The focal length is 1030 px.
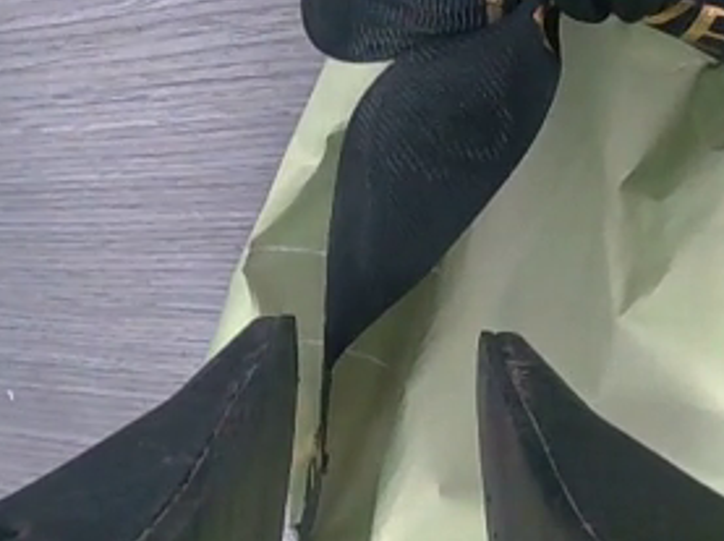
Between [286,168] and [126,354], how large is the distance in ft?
0.412

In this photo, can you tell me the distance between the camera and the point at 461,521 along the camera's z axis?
7.04 inches

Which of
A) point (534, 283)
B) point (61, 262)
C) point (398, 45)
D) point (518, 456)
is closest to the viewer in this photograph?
point (518, 456)

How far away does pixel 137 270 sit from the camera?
270mm

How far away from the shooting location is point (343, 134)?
0.150m

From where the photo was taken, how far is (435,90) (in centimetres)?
14.0

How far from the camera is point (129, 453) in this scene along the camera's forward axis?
0.096m

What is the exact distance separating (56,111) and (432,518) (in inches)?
6.06

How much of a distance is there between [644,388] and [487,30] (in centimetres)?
7.7

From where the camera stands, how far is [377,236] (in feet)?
0.488

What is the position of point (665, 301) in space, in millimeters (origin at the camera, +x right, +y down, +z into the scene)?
(53, 5, 177)

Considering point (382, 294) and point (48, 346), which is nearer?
point (382, 294)

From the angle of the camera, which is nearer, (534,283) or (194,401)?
(194,401)

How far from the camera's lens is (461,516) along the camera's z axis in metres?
0.179

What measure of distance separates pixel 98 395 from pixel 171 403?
0.187 metres

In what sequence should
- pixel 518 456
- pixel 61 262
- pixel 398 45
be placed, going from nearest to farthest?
pixel 518 456 < pixel 398 45 < pixel 61 262

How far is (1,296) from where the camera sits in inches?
11.67

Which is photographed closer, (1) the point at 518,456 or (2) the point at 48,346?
(1) the point at 518,456

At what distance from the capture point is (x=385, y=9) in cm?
13.9

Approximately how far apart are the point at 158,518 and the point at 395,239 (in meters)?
0.076

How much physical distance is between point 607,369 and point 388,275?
0.053 metres

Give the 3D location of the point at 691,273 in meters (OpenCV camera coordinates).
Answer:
(0.057, 0.000, 0.174)

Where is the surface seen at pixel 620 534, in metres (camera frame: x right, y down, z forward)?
(0.019, 0.019, 0.074)
